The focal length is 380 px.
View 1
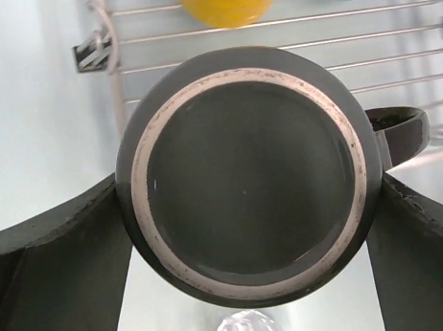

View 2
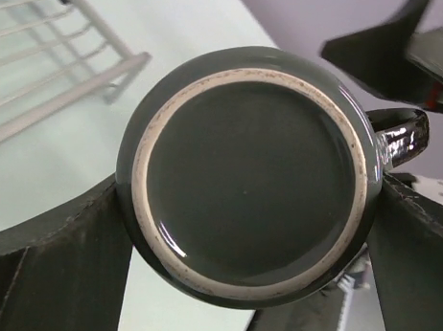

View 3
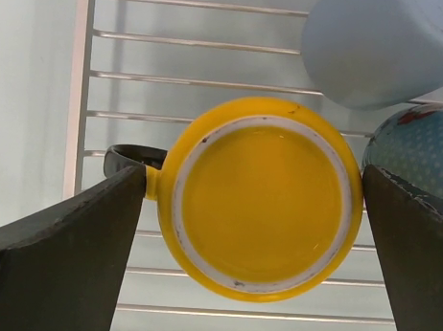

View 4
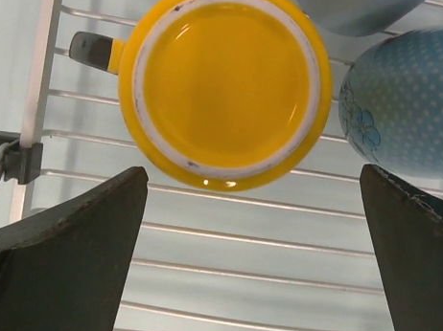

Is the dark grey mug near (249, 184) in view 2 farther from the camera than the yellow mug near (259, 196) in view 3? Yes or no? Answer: No
